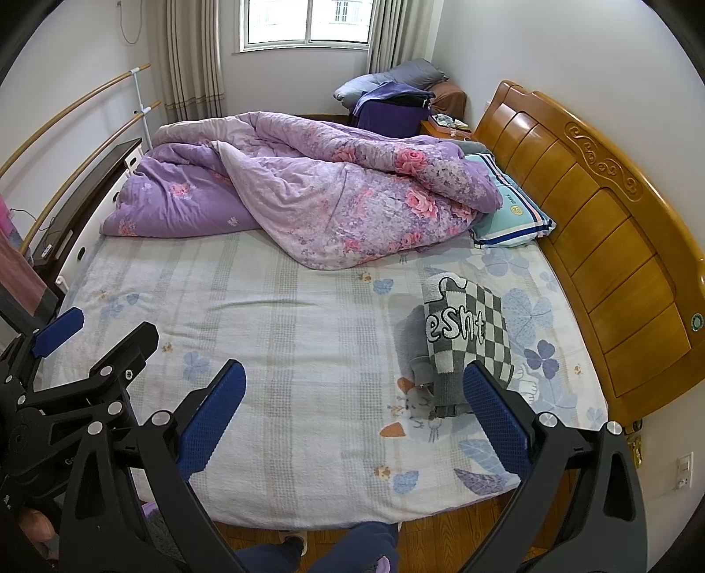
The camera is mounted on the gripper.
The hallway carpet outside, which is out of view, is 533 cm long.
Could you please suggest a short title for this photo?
Robot grippers over a bed

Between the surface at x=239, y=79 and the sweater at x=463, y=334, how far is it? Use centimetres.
325.8 cm

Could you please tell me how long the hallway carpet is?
533 cm

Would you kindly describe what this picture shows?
Black grippers with blue pads reach over a bed with a wooden headboard, a bunched-up floral quilt and a folded checked garment, with a window behind.

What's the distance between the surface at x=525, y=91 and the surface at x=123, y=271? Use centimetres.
212.2 cm

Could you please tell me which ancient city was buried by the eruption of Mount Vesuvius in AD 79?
Pompeii was buried by the eruption of Mount Vesuvius in AD 79.

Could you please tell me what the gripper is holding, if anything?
Nothing

